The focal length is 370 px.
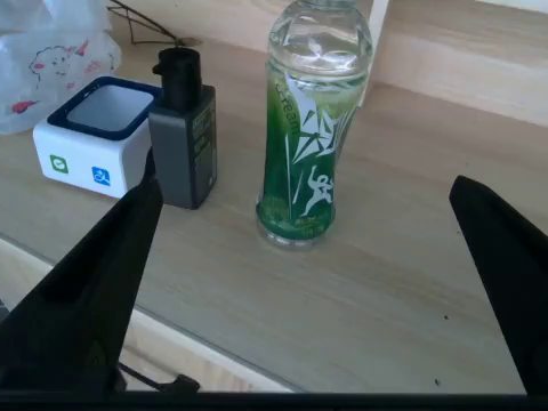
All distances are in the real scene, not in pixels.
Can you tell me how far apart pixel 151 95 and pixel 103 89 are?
5.5 centimetres

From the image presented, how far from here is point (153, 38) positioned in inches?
27.16

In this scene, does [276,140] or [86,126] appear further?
[86,126]

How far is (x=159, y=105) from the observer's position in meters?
0.296

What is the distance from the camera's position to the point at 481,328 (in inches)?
11.88

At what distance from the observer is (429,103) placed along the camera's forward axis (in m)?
0.562

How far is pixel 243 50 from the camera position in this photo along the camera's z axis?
2.207ft

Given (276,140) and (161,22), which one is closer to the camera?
(276,140)

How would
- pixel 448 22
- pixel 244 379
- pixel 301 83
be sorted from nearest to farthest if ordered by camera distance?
pixel 301 83
pixel 244 379
pixel 448 22

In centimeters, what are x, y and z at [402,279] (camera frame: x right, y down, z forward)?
(11.4, 6.5, 32.8)

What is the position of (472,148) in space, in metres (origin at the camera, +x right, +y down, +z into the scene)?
(0.257, -0.073, 0.479)

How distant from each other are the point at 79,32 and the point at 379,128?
411mm

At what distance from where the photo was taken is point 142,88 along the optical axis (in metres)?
0.395

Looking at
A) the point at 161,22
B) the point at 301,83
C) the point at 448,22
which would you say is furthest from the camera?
the point at 161,22

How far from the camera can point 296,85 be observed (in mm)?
211

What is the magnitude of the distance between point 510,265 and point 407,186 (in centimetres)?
34.0

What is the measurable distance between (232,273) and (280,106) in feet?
0.510

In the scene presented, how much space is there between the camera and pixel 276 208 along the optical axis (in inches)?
11.39

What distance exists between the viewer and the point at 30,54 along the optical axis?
429 mm

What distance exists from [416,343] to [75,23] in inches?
21.12

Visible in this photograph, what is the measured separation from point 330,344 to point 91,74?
0.455 metres

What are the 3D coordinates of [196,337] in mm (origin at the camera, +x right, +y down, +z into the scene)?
(-57, 98, 279)
